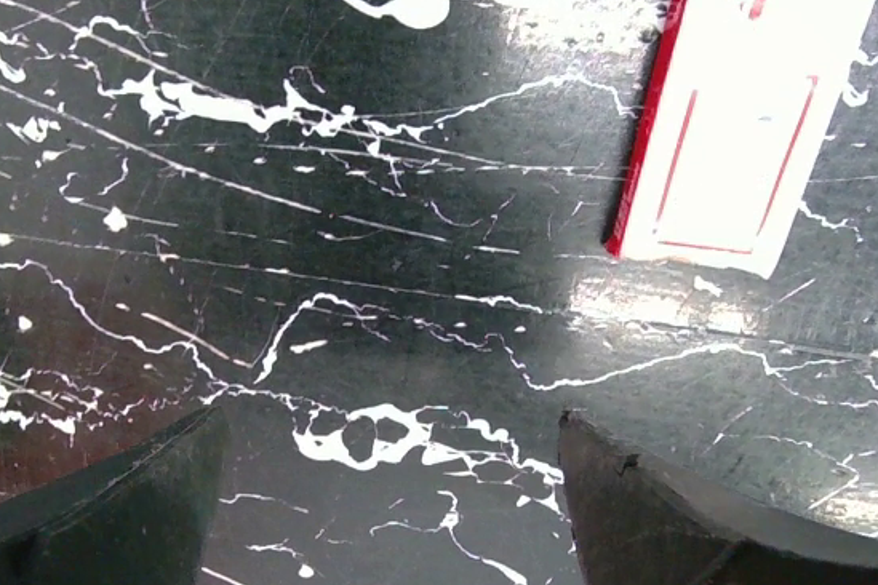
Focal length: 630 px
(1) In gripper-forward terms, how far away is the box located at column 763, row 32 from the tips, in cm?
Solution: 5.8cm
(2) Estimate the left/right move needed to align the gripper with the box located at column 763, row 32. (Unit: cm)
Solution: Right 8.2cm
